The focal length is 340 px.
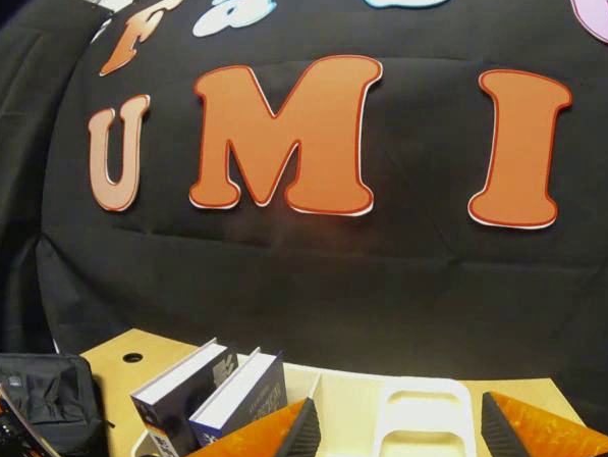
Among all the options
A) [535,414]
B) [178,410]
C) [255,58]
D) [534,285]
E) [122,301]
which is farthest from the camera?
[122,301]

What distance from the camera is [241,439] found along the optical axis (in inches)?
4.08

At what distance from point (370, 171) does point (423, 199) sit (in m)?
0.100

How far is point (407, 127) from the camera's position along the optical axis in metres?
0.484

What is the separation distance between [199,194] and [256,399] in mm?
469

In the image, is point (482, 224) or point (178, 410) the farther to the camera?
point (482, 224)

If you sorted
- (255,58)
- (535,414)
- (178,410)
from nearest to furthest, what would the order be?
(535,414) < (178,410) < (255,58)

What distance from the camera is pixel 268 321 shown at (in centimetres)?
66.8

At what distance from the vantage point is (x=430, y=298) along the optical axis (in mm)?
541

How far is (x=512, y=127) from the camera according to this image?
0.428 meters

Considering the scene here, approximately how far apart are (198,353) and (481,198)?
47.9cm

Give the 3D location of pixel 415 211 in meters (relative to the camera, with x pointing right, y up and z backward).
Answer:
(0.179, 0.033, -0.513)

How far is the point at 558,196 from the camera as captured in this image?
16.87 inches

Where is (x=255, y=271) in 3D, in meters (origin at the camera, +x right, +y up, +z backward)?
(-0.099, -0.094, -0.644)

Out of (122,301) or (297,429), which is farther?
(122,301)

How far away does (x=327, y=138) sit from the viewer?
1.708ft

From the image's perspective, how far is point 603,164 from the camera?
38.5cm

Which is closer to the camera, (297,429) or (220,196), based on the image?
(297,429)

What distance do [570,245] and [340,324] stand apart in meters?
0.471

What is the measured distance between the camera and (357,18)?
48.5 centimetres

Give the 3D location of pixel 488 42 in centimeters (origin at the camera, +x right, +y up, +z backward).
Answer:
(28.3, 38.1, -41.5)

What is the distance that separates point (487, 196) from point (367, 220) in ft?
0.675

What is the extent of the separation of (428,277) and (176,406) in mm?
456
